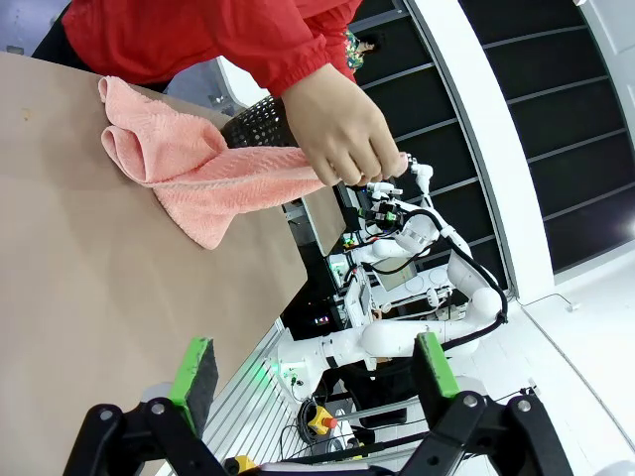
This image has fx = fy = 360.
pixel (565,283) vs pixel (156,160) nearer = Pixel (156,160)
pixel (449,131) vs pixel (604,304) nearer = Pixel (604,304)
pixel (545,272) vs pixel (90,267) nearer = Pixel (90,267)
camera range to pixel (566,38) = 3.44 m
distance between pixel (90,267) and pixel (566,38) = 5.52 m
